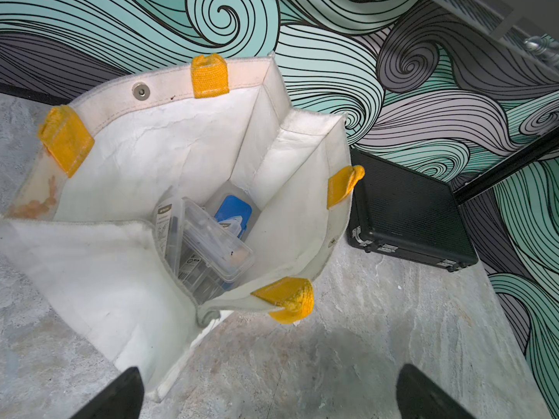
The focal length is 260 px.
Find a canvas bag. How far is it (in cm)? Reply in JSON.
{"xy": [194, 127], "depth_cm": 29.3}
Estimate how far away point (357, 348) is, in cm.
42.8
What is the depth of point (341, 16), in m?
0.382
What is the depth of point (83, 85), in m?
0.428
